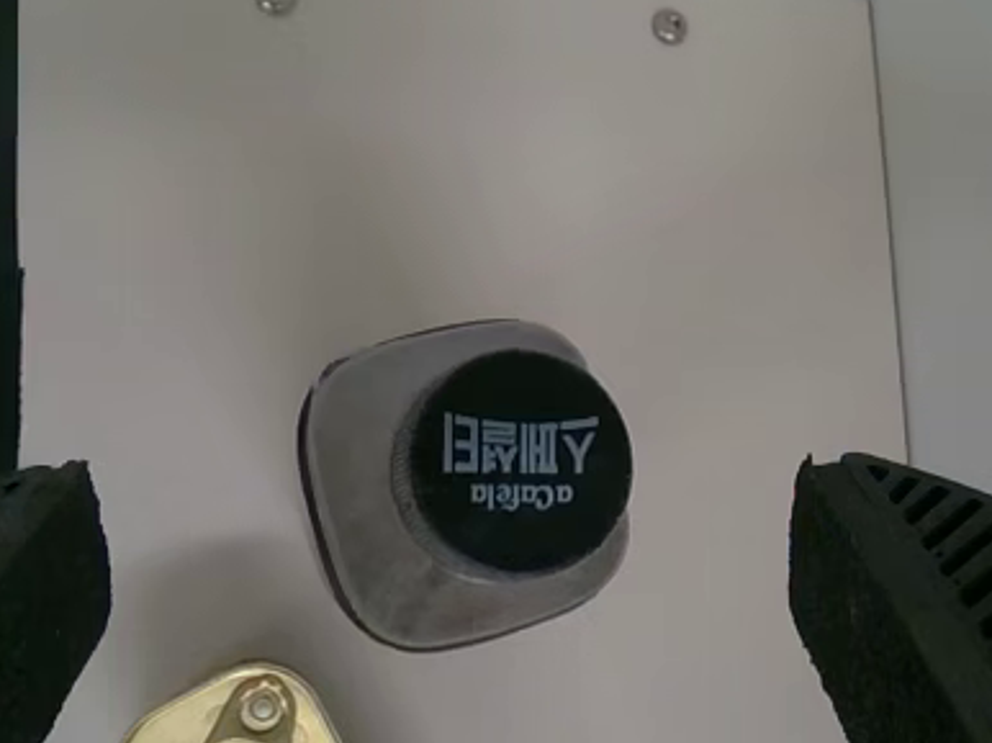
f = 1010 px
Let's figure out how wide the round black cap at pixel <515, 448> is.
Best guess: 3.8cm.
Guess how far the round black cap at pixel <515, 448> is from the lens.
Approximately 17.0cm.
